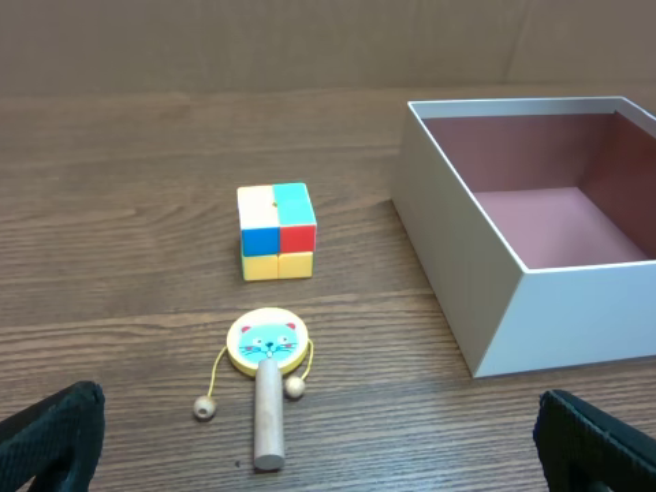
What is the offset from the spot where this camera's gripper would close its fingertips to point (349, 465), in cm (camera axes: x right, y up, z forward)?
(1.3, -7.9, 13.2)

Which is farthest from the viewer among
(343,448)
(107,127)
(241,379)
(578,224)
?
(107,127)

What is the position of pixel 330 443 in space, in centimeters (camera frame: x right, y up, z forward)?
(0.1, -10.5, 23.5)

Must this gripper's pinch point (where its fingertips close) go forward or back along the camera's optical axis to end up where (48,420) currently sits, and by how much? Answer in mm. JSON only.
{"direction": "back", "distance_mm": 20}

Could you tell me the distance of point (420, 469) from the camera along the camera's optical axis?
0.23 m

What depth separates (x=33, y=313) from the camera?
0.29 meters

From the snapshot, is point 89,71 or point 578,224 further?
point 89,71

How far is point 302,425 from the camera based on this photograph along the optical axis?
0.24 m

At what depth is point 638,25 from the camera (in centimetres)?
60.3

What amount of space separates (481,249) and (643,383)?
13.9 cm

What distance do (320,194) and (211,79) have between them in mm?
260

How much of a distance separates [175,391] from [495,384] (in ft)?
0.62

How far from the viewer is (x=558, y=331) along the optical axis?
0.785 feet

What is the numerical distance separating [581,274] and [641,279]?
1.44 inches

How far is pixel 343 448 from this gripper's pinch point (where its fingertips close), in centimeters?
15.6

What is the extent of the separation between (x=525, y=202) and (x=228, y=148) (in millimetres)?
294

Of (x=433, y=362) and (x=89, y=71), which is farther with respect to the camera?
(x=89, y=71)

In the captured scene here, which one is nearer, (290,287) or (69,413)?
(69,413)

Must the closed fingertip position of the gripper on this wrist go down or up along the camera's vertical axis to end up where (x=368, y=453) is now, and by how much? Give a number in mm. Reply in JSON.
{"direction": "down", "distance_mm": 75}

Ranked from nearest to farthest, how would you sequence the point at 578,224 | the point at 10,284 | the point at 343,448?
1. the point at 343,448
2. the point at 10,284
3. the point at 578,224

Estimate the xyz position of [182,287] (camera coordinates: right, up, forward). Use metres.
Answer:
(-0.103, -0.029, 0.311)

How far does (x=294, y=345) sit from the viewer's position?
0.27 m

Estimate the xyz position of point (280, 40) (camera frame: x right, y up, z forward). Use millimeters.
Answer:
(-57, 250, 537)

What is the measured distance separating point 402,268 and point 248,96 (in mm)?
338

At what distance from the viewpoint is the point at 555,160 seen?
398 millimetres

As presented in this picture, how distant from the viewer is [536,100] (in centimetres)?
35.5

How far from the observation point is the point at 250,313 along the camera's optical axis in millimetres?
284
